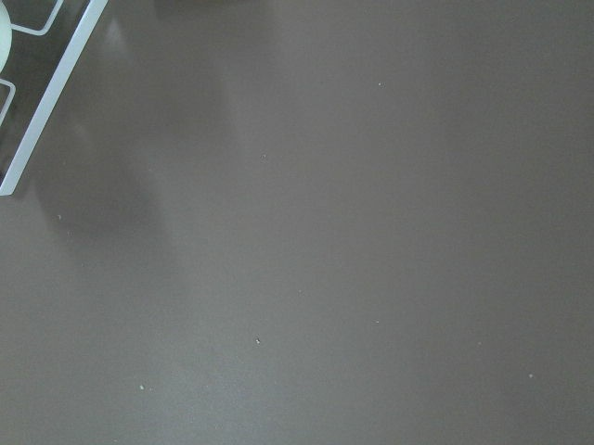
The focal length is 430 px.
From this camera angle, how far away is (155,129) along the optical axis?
1.061 ft

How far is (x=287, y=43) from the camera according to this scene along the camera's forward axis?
0.30 metres

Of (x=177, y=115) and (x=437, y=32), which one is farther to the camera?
(x=177, y=115)

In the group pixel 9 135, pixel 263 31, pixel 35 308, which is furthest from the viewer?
pixel 35 308

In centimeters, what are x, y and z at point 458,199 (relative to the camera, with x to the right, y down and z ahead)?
(10.9, -1.7, 29.3)

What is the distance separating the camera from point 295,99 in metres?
0.30

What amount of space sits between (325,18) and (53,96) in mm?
214

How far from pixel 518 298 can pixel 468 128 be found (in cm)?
12.1

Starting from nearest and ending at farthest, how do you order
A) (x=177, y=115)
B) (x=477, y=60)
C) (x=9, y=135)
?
(x=477, y=60) → (x=177, y=115) → (x=9, y=135)

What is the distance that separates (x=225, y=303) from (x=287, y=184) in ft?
0.34

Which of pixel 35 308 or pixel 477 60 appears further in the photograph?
pixel 35 308

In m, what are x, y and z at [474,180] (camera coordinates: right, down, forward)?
(0.118, -0.030, 0.289)

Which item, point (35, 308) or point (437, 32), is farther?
point (35, 308)

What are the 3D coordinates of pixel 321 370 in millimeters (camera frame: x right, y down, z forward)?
(18, 111, 329)

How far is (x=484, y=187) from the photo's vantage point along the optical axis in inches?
11.35

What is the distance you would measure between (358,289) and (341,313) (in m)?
0.02

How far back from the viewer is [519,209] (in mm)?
287

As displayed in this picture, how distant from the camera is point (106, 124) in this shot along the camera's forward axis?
1.082ft

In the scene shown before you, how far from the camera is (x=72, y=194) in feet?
1.13

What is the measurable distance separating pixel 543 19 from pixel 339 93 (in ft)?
0.44

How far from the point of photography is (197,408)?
13.92 inches

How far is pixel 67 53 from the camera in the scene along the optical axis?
0.32m

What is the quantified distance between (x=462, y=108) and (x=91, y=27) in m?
0.27
